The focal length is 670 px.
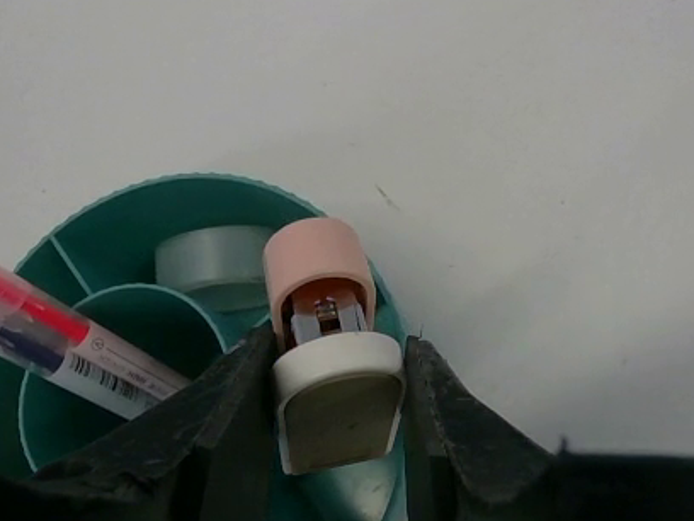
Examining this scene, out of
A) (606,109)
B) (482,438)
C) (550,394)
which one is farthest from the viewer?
(606,109)

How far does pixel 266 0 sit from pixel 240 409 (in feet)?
0.979

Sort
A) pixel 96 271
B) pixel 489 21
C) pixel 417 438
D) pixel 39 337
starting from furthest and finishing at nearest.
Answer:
pixel 489 21 > pixel 96 271 > pixel 39 337 > pixel 417 438

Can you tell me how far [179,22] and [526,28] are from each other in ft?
0.602

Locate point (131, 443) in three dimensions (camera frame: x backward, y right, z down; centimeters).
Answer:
(-8.6, -2.8, 2.4)

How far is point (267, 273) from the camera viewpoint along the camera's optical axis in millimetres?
148

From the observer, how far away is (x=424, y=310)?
0.289m

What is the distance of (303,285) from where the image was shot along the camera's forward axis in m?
0.145

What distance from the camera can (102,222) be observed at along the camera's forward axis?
0.764 feet

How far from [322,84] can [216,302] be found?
5.50 inches

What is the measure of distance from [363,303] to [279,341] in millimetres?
20

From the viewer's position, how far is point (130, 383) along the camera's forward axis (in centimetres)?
19.7

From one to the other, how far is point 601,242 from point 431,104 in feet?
0.335

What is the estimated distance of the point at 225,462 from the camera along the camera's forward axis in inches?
3.91

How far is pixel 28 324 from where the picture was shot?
172mm

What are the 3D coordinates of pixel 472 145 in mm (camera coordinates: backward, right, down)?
(-308, 58, -53)

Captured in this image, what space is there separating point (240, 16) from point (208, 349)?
197 millimetres

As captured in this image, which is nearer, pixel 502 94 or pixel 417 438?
pixel 417 438

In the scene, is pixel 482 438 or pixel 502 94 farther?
pixel 502 94

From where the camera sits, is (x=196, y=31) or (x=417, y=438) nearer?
(x=417, y=438)

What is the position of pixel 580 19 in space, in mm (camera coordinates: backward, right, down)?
(-315, 111, -114)

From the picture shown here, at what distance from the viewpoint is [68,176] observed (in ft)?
1.155

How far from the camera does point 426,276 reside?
29.4 centimetres
